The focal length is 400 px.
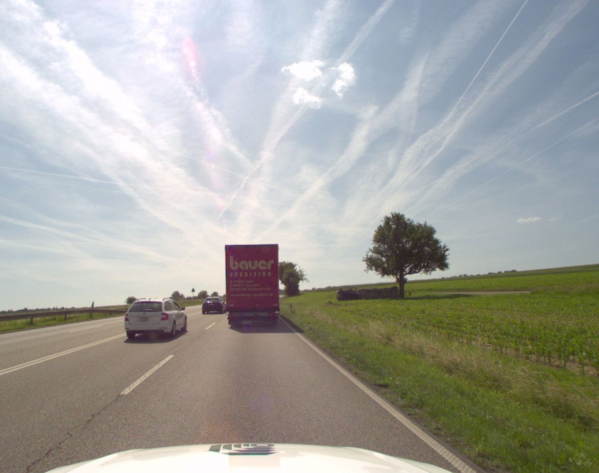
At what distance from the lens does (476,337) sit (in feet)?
55.2

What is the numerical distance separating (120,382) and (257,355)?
3.91 metres

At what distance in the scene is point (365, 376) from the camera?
723 cm

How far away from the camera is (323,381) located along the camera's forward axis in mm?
6704

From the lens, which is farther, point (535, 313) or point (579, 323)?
point (535, 313)

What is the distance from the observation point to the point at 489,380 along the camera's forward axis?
7508 millimetres

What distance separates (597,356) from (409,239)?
136 feet

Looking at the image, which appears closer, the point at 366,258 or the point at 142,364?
the point at 142,364

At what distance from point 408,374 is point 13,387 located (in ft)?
22.2

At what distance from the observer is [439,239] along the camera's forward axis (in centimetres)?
5378

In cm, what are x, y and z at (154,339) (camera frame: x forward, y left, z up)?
(1315, 513, -356)

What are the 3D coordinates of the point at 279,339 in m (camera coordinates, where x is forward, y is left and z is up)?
(13.27, 0.74, -3.46)

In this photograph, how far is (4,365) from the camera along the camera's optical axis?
7886mm

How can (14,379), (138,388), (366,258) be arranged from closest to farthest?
(138,388) → (14,379) → (366,258)

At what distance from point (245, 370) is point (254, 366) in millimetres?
515

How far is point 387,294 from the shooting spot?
5883cm

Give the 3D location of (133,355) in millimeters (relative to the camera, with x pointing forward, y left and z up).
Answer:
(9454, 4286, -3009)

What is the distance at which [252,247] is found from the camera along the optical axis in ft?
61.4

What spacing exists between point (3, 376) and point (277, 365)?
5535 mm

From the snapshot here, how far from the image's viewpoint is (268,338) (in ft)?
44.5

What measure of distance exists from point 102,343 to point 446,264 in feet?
170

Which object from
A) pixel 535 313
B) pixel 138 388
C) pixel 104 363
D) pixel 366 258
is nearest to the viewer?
pixel 138 388

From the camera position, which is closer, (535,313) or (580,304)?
(535,313)
